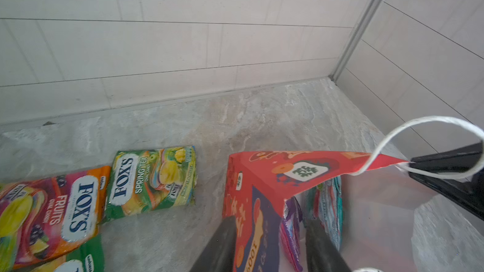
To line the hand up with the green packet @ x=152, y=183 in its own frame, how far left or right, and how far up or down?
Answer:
8.3 inches to the left and 7.4 inches down
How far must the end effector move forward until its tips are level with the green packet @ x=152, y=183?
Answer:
8.0 inches
